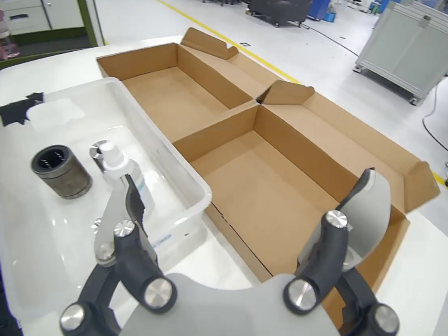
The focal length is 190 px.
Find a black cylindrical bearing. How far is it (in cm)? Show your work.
Pixel: (61, 173)
Opposite edges: (40, 150), (86, 192)
Span in pixels = √((86 − 40)² + (192 − 150)²) = 62 px
True span ≈ 8.4 cm
Distance from the camera = focal length × true span / span in pixels = 190 × 8.4 / 62 = 25.7 cm
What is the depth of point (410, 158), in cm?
43.1
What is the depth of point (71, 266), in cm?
23.1
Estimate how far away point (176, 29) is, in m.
2.29
